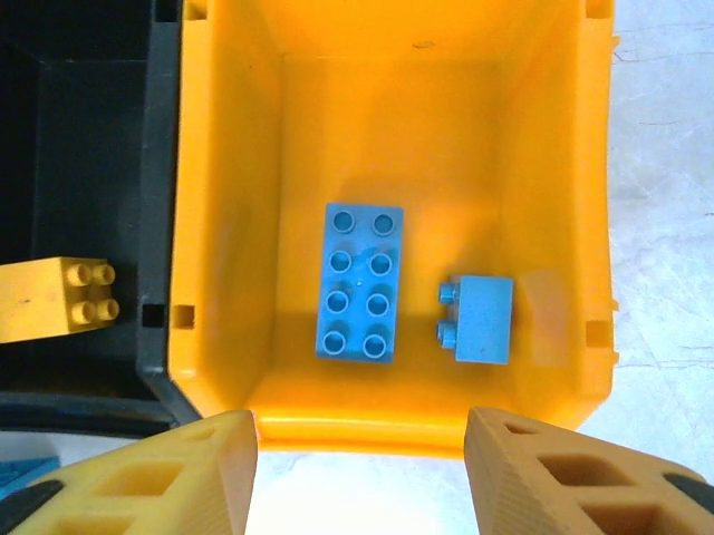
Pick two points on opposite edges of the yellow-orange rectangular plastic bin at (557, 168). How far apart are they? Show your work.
Physical span ≈ 12.0 cm
Edges: (175, 228), (608, 229)
Span in pixels = √((608 − 175)² + (229 − 228)²) = 433 px
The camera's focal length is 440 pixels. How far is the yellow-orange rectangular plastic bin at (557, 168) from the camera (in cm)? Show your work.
Depth = focal length × physical span ÷ span in pixels = 440 × 12.0 ÷ 433 = 12.2 cm
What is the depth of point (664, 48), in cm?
19.0
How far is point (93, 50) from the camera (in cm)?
20.1
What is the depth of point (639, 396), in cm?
18.9
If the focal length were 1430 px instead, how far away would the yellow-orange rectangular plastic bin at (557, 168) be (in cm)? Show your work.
Depth = focal length × physical span ÷ span in pixels = 1430 × 12.0 ÷ 433 = 39.6 cm
